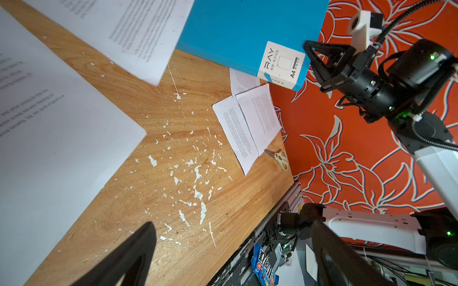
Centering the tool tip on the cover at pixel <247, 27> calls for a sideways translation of 4 cm right.
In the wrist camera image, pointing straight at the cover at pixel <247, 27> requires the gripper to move up.
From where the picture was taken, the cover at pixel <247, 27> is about 33 cm away.
